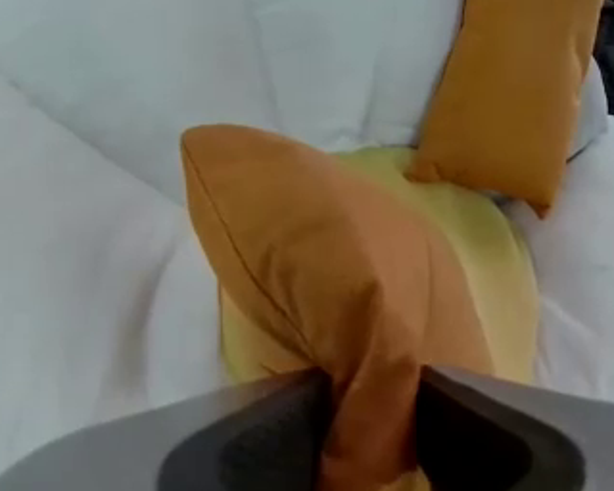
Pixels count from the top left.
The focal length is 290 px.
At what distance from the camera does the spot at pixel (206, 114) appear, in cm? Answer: 23.7
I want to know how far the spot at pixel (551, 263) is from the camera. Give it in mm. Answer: 290
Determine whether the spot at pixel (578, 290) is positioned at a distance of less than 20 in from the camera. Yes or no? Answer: yes
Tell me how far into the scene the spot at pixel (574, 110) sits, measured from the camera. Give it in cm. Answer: 21.5
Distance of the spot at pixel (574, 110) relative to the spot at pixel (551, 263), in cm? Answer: 19.5
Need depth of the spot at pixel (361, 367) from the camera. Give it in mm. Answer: 82
